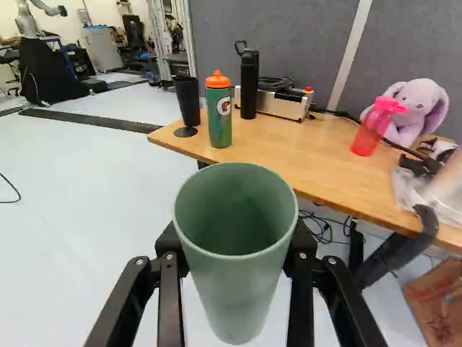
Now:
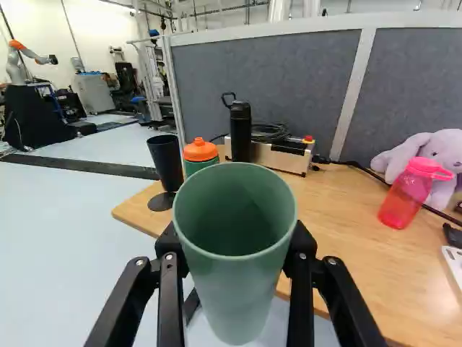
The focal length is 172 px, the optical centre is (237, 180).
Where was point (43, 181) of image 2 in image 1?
[65, 133]
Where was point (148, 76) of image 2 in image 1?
[157, 30]
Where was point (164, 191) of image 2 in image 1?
[185, 126]
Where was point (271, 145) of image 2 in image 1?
[275, 93]
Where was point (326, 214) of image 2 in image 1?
[311, 145]
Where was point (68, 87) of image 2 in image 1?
[76, 42]
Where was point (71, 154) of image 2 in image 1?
[86, 110]
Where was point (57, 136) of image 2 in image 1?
[71, 93]
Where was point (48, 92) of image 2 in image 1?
[58, 47]
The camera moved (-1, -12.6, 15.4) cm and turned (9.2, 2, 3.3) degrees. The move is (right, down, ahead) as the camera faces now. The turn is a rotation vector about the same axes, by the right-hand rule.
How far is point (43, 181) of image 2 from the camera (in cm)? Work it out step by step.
Same point in image 1: (65, 133)
Lens distortion: too large to triangulate
Depth: about 186.4 cm
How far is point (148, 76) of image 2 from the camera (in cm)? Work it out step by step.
Same point in image 1: (157, 30)
Lens distortion: small
Without the rotation = (157, 30) rotated by (-9.2, -2, -3.3) degrees = (152, 75)
Parallax in x = 152 - 148 = 4 px, too small to triangulate
Depth: about 287.7 cm
